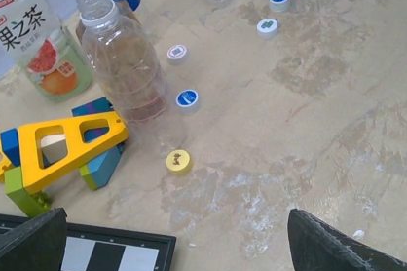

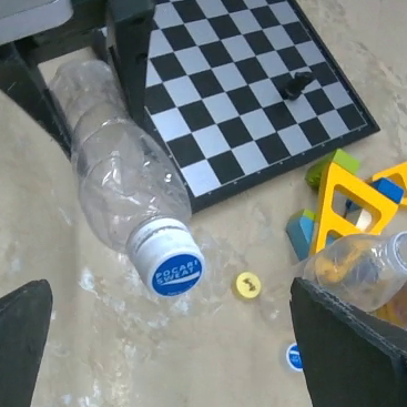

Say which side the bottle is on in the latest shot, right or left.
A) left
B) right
A

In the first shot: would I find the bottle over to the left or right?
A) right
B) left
B

